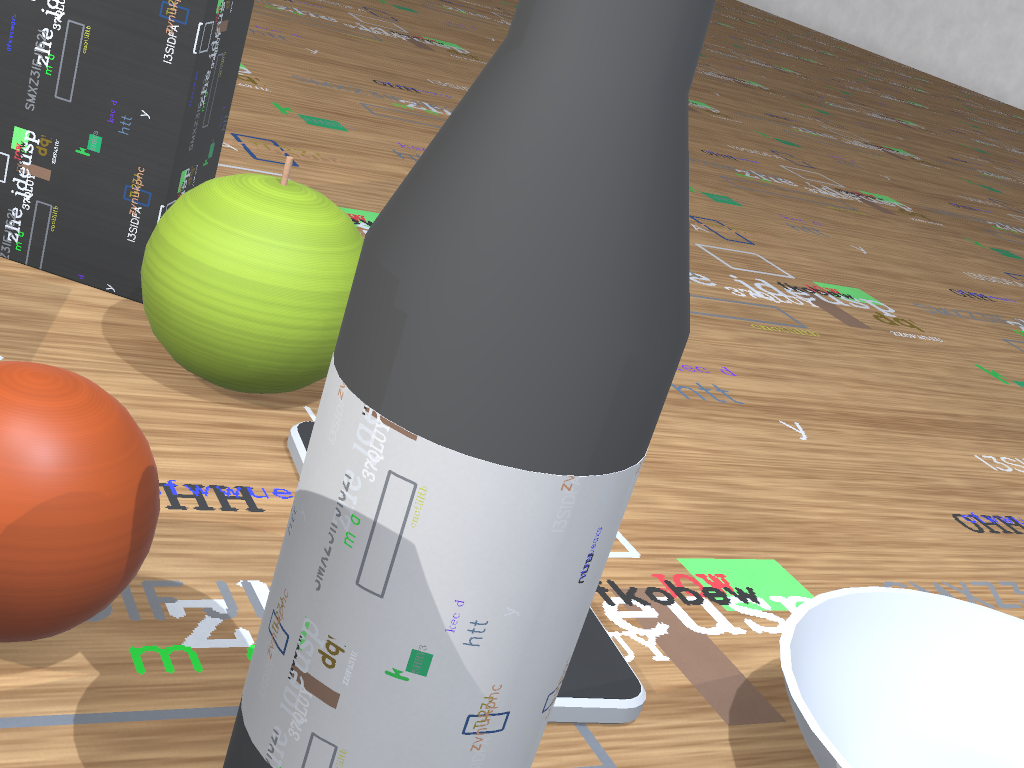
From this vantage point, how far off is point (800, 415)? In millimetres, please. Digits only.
666

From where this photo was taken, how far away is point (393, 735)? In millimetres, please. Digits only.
236

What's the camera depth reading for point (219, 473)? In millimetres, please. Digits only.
432

